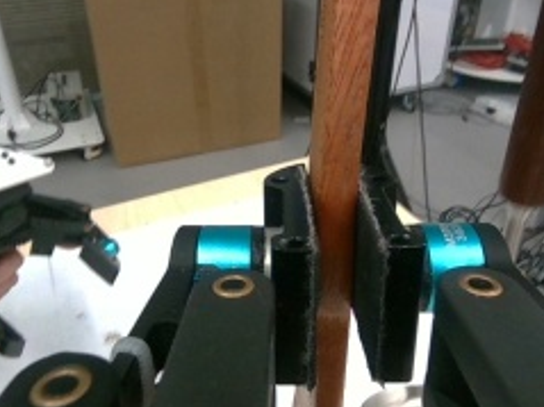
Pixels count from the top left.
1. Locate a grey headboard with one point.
The camera can't see the grey headboard from here.
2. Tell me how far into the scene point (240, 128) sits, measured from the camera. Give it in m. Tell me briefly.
Maybe 2.20 m.
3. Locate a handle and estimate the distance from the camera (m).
(344, 87), 0.09 m
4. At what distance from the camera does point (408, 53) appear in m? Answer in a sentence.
Its depth is about 2.38 m.
